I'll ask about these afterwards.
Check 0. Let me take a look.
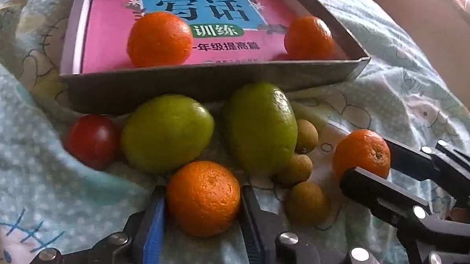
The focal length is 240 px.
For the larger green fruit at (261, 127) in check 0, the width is 4cm.
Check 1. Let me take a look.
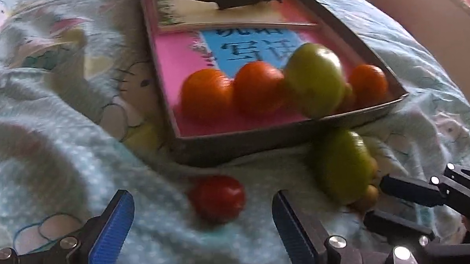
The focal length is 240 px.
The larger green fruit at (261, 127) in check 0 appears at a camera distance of 13cm.
